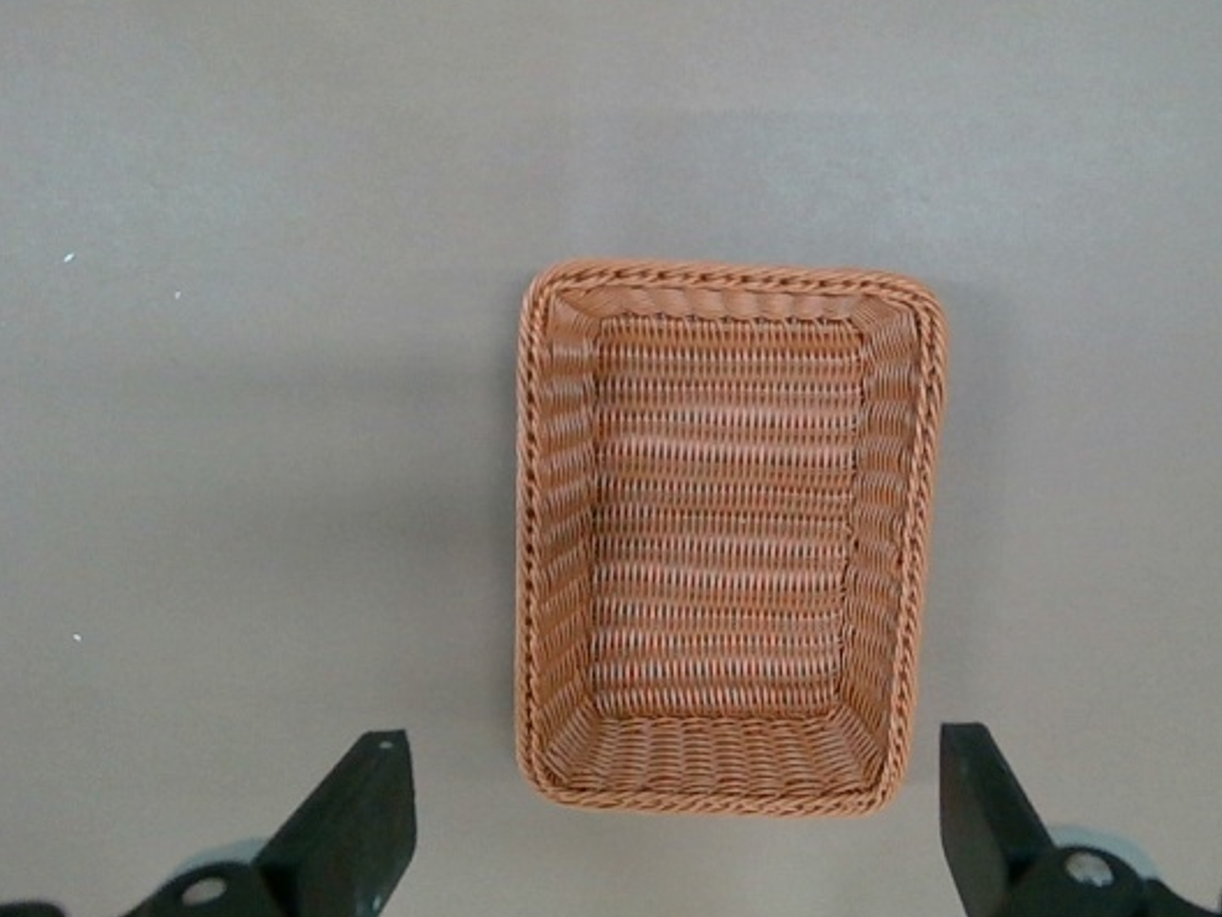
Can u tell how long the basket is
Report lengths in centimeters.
34.1

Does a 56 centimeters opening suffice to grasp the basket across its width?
Yes

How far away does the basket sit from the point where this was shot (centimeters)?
58.1

